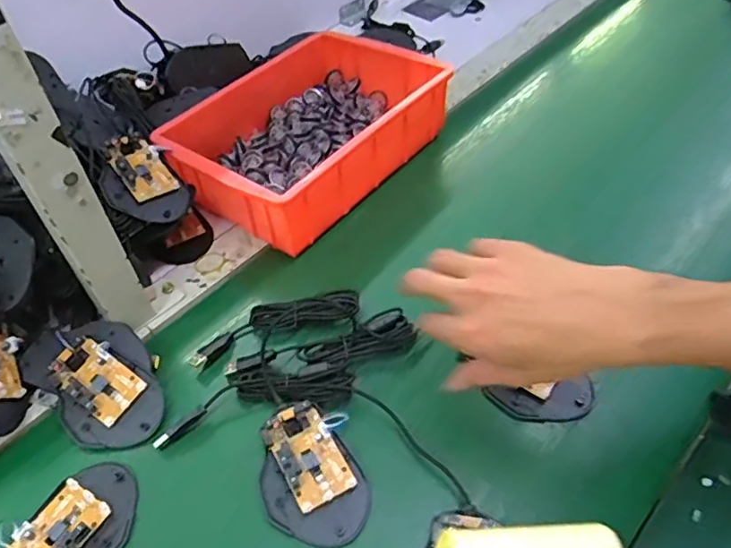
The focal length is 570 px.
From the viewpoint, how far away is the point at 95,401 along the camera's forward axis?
44.4 centimetres

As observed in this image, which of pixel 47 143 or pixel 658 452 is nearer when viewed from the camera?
pixel 47 143

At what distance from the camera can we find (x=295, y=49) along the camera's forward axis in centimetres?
71.2

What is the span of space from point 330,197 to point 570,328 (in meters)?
0.293

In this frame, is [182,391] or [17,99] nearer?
[17,99]

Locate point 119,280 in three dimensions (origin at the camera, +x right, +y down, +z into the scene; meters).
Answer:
(-0.210, 0.006, 0.470)

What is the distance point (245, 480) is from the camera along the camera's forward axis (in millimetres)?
438

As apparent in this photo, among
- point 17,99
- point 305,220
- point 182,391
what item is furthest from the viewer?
point 305,220

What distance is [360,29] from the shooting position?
897mm

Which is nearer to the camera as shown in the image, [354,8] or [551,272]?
[551,272]

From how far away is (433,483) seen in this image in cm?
42.0

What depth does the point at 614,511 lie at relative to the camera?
1.365 feet

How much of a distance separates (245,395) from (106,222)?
6.95 inches

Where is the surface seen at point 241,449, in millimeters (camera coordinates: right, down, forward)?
(-100, 141, 448)

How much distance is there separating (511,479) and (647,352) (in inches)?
6.40

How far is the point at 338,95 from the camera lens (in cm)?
71.4

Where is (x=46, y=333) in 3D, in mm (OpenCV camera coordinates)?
(-283, 53, 484)

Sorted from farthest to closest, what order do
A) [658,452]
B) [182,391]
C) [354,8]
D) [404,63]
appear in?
[354,8] > [404,63] > [182,391] > [658,452]

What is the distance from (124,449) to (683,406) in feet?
1.381

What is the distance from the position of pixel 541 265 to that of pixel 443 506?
18.7 cm

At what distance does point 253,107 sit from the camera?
2.305ft

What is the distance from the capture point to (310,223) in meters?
0.555

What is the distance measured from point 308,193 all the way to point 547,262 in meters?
0.250
